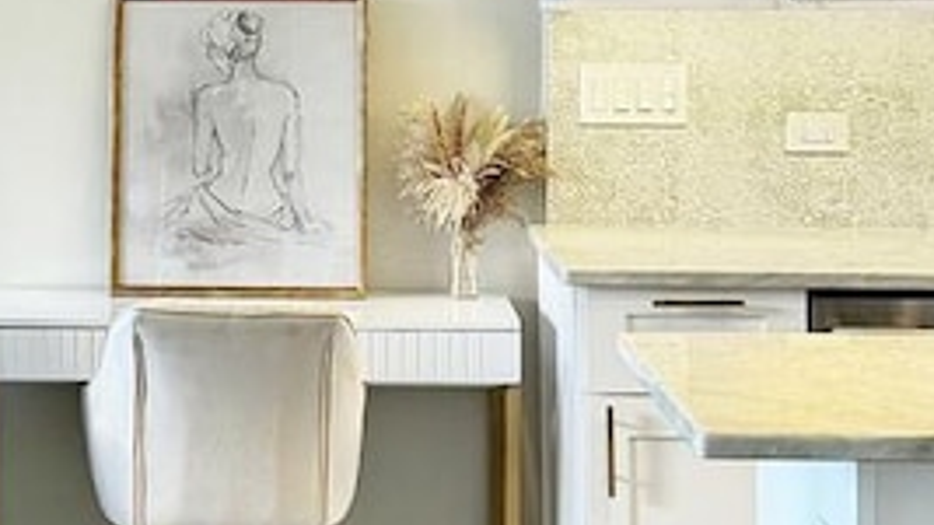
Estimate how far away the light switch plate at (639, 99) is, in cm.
434.8
